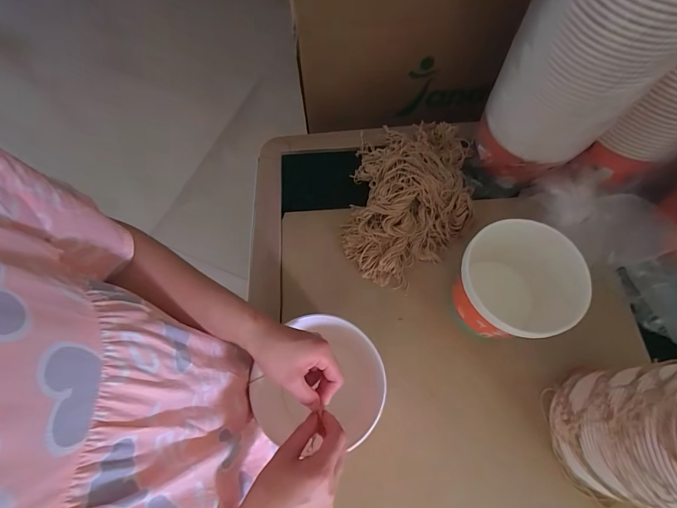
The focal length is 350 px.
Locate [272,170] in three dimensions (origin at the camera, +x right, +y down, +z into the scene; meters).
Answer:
(-0.133, -0.173, 0.725)

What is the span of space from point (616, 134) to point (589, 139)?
0.06 meters

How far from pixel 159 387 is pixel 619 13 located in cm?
51.1

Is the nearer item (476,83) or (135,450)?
(135,450)

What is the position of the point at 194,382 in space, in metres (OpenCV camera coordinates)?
(-0.125, 0.112, 0.315)

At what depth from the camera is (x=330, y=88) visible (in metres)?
0.80

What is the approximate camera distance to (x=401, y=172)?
1.948ft

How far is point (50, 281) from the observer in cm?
23.6

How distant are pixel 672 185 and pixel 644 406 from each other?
0.40 meters

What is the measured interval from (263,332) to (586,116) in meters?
0.48

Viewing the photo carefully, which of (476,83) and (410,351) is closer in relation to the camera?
(410,351)

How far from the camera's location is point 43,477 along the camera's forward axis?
0.644 ft

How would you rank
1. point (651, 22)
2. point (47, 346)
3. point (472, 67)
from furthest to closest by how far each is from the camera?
point (472, 67) > point (651, 22) > point (47, 346)

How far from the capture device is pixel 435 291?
592mm

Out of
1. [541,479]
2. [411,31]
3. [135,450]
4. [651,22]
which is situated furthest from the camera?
[411,31]

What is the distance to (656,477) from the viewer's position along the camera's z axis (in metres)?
0.34

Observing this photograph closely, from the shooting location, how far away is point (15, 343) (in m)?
0.20

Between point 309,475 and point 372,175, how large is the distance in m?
0.47

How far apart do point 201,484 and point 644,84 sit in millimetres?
609

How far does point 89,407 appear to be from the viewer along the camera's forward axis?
0.740 ft

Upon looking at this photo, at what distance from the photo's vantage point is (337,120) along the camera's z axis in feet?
2.86

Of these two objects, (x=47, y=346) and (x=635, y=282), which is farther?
(x=635, y=282)

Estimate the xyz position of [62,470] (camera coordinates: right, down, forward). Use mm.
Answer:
(-153, 120, 205)
